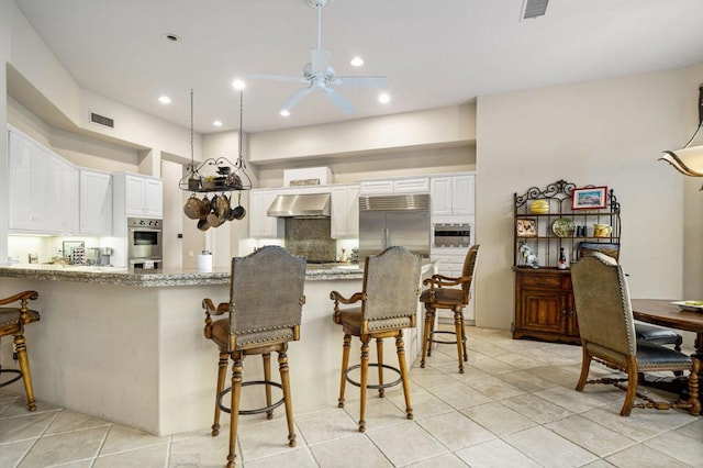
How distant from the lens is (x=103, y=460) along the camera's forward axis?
1980 millimetres

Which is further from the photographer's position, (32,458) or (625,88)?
(625,88)

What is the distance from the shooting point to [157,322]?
87.5 inches

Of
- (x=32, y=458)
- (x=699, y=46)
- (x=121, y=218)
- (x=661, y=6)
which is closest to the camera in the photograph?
(x=32, y=458)

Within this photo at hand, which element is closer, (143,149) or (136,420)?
(136,420)

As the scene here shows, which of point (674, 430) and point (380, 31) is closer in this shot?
point (674, 430)

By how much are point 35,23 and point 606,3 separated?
17.4ft

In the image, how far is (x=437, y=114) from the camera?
223 inches

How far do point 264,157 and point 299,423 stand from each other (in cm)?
548

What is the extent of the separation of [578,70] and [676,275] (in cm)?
276

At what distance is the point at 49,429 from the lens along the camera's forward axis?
2.32 meters

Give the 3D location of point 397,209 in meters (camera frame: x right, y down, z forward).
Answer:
(0.72, -0.39, 5.62)

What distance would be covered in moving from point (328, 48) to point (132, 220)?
4094 mm

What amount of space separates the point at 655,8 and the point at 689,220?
254 cm

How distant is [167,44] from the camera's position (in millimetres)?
3814

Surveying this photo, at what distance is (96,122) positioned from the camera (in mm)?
5098

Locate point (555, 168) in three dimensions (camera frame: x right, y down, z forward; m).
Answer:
(2.76, -0.89, 4.84)

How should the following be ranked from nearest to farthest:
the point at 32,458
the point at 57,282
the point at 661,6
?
the point at 32,458
the point at 57,282
the point at 661,6

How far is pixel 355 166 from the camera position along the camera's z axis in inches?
264

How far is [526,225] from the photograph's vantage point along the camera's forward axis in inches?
192

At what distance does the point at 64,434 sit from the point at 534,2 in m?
4.79

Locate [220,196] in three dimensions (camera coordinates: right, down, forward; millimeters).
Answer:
(-1331, -384, 3621)

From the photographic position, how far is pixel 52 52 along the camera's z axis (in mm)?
3953
